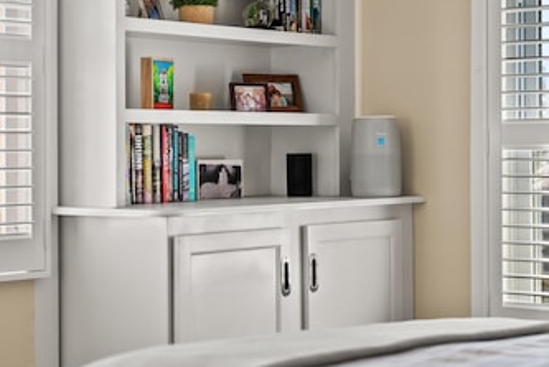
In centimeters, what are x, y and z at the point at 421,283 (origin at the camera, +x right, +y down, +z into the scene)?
(61, 42, 547)

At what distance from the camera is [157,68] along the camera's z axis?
480 cm

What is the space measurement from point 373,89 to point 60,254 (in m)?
1.63

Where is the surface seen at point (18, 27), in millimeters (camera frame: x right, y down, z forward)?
(-889, -544, 4479)

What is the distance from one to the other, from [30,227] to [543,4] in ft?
7.04

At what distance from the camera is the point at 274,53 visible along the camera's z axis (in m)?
5.62

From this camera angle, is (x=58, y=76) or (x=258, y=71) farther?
(x=258, y=71)

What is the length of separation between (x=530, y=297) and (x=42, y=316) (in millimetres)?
1885

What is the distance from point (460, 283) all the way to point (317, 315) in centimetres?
69

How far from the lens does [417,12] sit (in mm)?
5407

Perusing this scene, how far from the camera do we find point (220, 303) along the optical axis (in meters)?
4.57

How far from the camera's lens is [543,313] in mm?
5079

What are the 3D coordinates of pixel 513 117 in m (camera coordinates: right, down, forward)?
(0.94, -0.26, 5.14)

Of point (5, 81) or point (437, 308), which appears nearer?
point (5, 81)

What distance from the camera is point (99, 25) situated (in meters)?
4.50

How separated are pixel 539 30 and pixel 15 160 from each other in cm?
208

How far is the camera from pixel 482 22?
5205 millimetres

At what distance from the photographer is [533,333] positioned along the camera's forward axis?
3.29 meters

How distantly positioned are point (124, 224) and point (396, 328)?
145 cm

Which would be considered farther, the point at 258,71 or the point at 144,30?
the point at 258,71

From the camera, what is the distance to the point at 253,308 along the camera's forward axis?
4708mm
